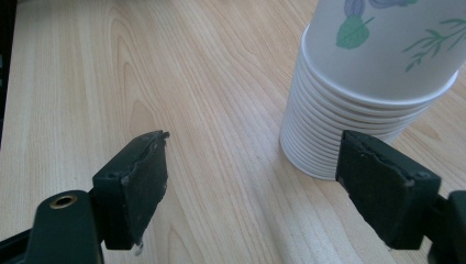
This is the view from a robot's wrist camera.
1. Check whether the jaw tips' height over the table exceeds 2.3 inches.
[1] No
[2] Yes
2
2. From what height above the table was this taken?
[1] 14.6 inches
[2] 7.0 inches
2
